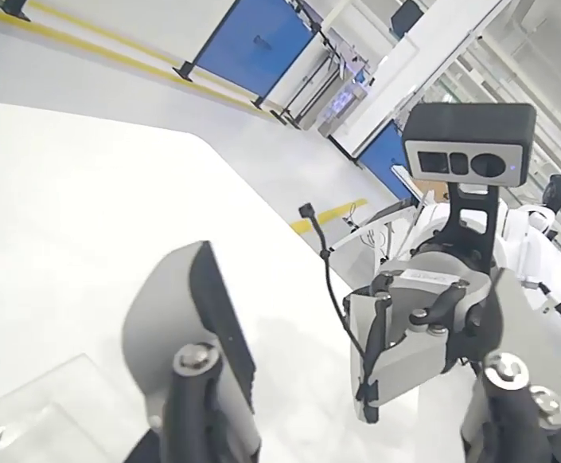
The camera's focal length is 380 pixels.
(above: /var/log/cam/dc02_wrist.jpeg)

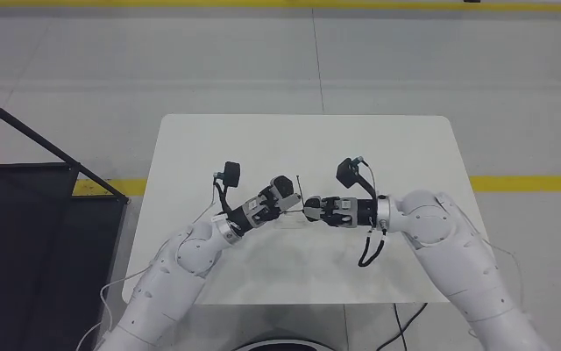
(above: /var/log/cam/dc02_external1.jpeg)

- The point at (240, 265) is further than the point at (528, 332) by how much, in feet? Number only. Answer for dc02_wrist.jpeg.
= 1.4
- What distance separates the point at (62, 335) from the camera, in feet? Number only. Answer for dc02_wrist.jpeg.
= 0.9
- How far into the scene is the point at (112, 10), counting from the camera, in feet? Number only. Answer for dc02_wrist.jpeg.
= 8.2
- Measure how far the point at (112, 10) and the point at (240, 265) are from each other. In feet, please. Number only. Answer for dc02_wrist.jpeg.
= 8.5
